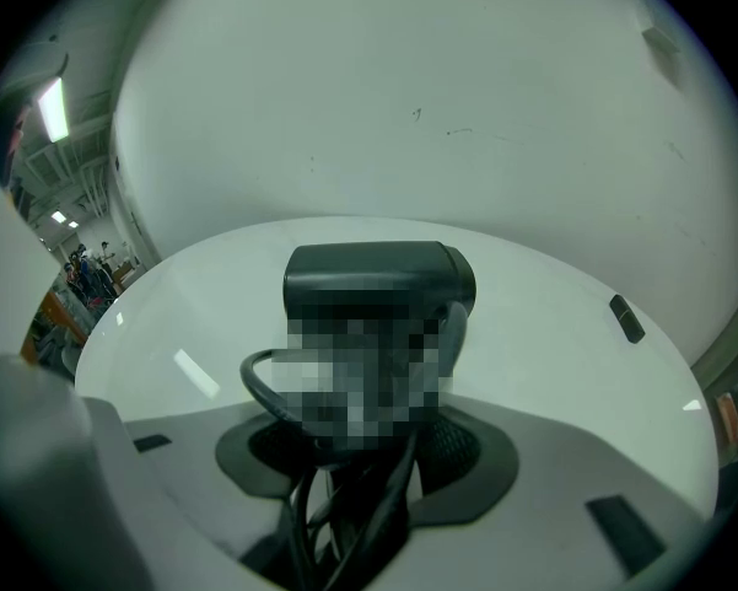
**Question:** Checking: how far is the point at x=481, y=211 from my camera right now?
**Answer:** about 30.2 cm

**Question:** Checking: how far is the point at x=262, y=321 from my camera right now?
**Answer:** about 22.4 cm

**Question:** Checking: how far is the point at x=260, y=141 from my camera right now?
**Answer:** about 32.0 cm

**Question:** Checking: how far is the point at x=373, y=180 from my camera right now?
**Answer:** about 32.3 cm

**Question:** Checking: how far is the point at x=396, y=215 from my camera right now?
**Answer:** about 37.1 cm

